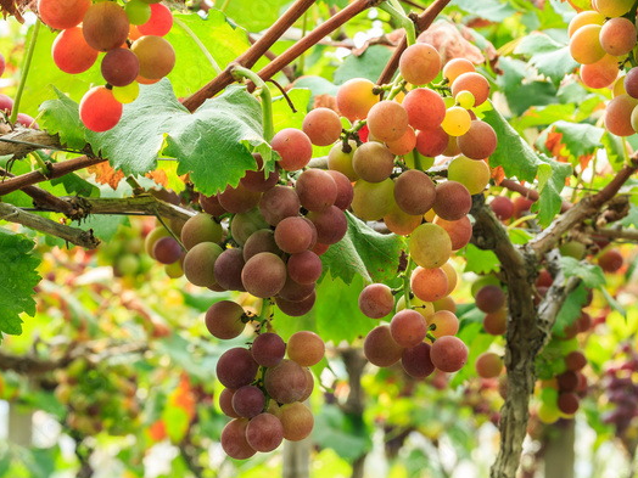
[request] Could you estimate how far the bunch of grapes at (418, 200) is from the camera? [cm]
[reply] 66.9 cm
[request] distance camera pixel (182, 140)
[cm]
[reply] 61.0 cm
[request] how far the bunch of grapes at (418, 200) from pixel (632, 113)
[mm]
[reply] 171 mm
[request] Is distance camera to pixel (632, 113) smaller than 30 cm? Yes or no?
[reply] no
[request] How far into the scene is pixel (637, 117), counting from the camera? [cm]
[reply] 73.1 cm
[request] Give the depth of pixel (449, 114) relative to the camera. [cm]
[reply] 66.9 cm
